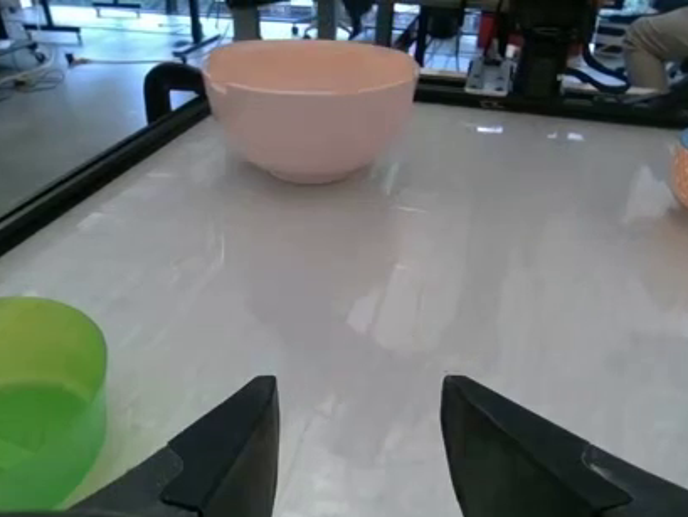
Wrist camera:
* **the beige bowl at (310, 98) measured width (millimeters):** 164
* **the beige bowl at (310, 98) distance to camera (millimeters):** 406
